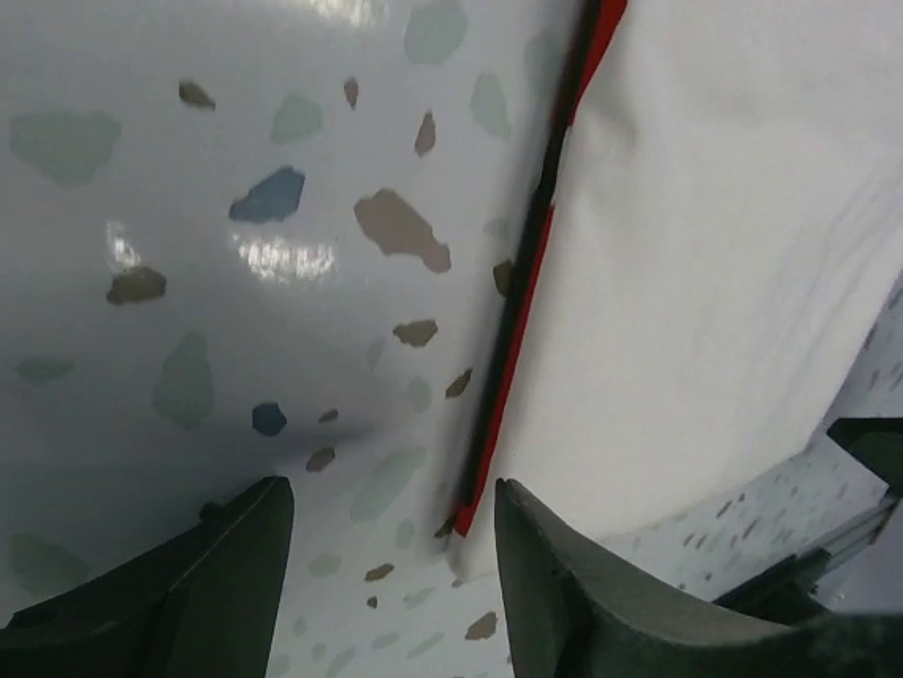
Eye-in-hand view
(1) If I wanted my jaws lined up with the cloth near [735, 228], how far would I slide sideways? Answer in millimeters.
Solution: 104mm to the right
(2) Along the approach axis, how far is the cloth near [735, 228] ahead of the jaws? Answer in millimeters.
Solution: 78mm
